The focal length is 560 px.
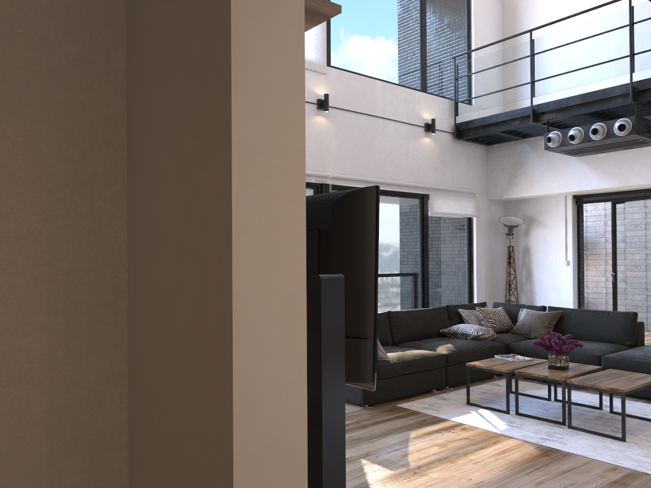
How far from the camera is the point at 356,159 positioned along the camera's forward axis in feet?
20.6

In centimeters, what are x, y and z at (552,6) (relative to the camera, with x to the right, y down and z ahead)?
(302, -328, 752)

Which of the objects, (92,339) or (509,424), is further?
(509,424)

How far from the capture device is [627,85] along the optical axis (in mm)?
5694

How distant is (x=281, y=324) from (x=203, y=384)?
15 cm

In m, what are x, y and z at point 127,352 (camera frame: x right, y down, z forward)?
(-0.38, 0.19, 1.08)

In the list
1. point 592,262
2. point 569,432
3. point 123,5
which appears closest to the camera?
point 123,5

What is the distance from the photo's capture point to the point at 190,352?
87 cm

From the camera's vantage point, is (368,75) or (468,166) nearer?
(368,75)

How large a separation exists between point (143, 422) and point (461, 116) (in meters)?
7.12

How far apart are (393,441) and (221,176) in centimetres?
339

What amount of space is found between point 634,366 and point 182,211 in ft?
16.7

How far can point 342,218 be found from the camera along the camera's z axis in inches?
84.1

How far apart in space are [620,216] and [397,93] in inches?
141

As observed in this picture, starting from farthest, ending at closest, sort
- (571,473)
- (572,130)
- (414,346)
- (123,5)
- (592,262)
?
1. (592,262)
2. (572,130)
3. (414,346)
4. (571,473)
5. (123,5)

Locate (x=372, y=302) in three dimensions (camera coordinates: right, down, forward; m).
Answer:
(0.17, 0.18, 2.08)

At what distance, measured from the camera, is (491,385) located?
215 inches

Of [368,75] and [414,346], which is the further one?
[368,75]

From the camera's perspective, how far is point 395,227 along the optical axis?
6.77 m

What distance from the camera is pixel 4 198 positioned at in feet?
3.12

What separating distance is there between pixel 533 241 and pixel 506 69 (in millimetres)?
2363

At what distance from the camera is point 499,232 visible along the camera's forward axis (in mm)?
7976

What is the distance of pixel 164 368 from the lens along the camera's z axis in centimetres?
94
